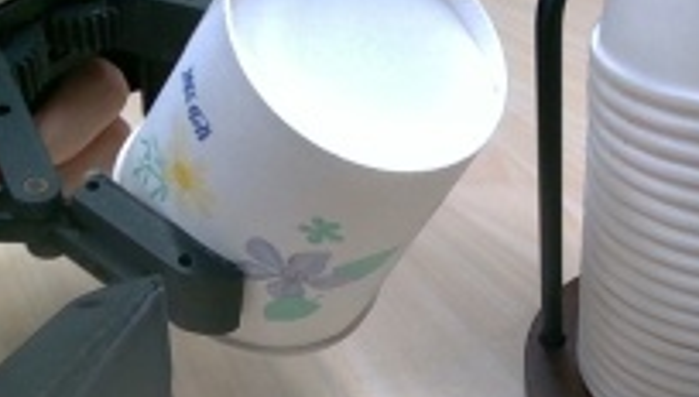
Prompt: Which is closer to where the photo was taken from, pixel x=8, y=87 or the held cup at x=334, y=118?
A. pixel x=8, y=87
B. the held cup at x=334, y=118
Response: B. the held cup at x=334, y=118

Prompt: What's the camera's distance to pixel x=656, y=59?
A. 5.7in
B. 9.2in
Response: A. 5.7in

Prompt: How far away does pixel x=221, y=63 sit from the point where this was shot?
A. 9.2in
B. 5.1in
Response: B. 5.1in

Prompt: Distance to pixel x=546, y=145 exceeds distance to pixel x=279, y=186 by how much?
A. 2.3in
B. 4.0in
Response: A. 2.3in

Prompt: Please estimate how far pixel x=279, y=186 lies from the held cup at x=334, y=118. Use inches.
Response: 0.6in.

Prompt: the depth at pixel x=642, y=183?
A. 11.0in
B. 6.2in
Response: B. 6.2in

